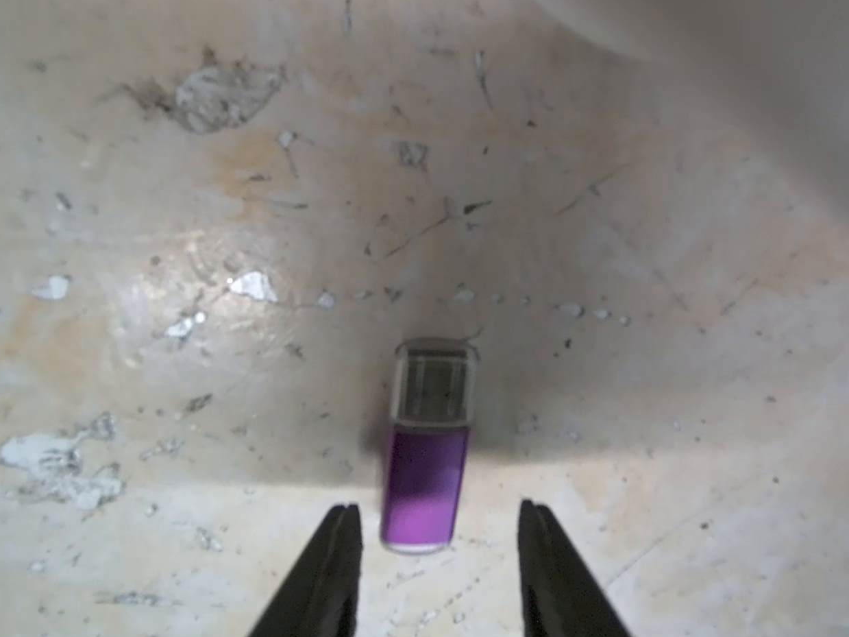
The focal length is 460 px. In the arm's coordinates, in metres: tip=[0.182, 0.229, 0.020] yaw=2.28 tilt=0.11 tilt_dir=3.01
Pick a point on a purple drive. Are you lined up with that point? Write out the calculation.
Purple drive: pixel (435, 361)
Spot straight below the gripper: (422, 507)
Gap right in the image ≈ 0.002 m
Gap up in the image ≈ 0.035 m
Image right, in the arm's axes = (cos(yaw), sin(yaw)) = (cos(2.28), sin(2.28)) = (-0.651, 0.759)
Image up, in the arm's axes = (-sin(yaw), cos(yaw)) = (-0.759, -0.651)
Move = gap right × image right + gap up × image up = 0.002 × (-0.651, 0.759) + 0.035 × (-0.759, -0.651) = (-0.028, -0.021) m
New position = tip + move = (0.182, 0.229) + (-0.028, -0.021) = (0.154, 0.208) m
Distance to move = √((-0.028)² + (-0.021)²) = 0.035 m
Lined up (within 0.02 m)? 0.035 ≥ 0.02, so no
